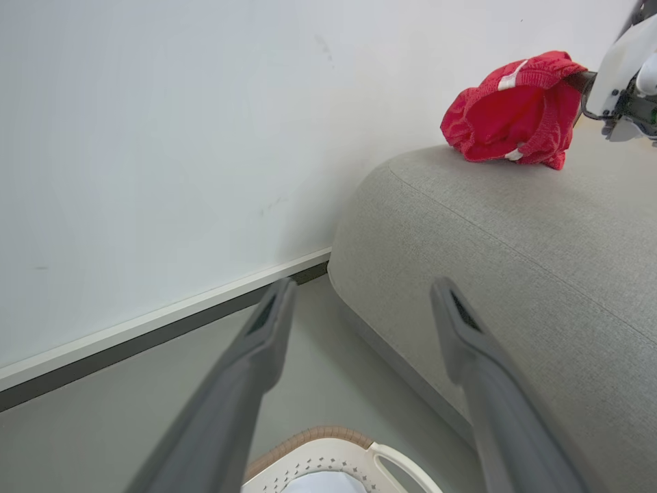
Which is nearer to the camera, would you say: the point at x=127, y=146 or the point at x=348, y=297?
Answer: That would be the point at x=127, y=146.
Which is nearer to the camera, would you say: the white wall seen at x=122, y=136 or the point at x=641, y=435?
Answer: That would be the point at x=641, y=435.
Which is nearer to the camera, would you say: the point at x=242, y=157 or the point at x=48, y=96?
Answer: That would be the point at x=48, y=96.
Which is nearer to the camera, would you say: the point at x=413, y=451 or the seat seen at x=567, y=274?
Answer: That would be the seat seen at x=567, y=274.
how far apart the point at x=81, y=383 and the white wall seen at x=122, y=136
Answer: Around 35.9 cm.
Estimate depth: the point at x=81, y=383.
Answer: Around 48.2 cm.
